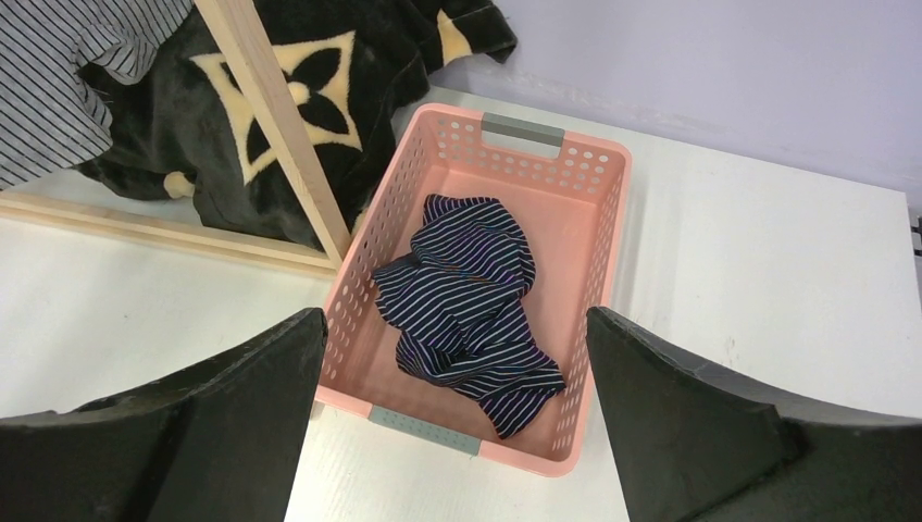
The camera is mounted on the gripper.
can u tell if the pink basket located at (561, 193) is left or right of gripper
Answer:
For the pink basket located at (561, 193), it's right.
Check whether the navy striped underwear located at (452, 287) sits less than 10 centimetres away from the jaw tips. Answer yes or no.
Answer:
No.
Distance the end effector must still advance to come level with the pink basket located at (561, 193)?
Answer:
Roughly 29.1 centimetres.
